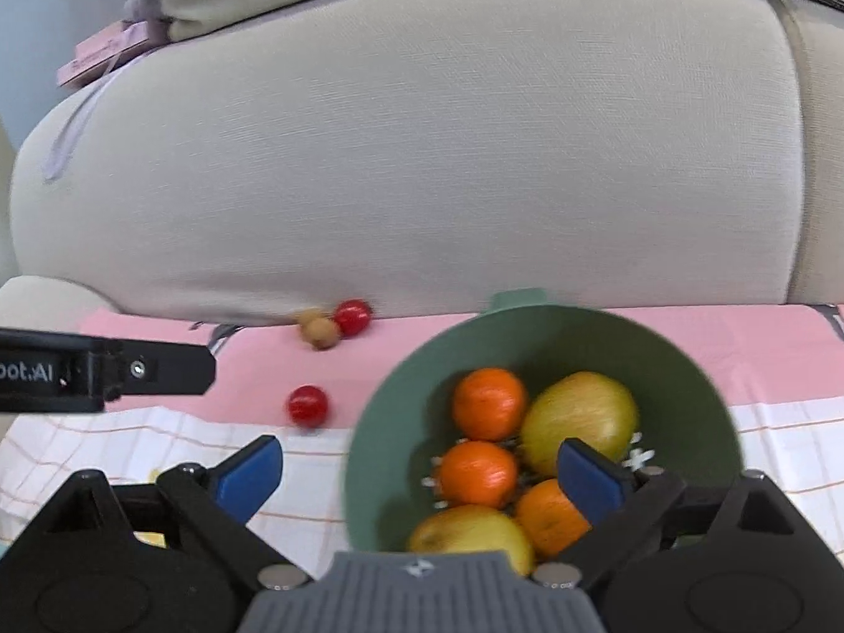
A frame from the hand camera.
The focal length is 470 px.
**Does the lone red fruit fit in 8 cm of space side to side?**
Yes

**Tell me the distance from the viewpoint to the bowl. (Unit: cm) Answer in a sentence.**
Along the camera's viewing axis, the bowl is 26.3 cm out.

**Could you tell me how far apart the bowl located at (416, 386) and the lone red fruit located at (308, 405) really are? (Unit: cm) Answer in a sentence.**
Taking depth into account, the bowl and the lone red fruit are 9.9 cm apart.

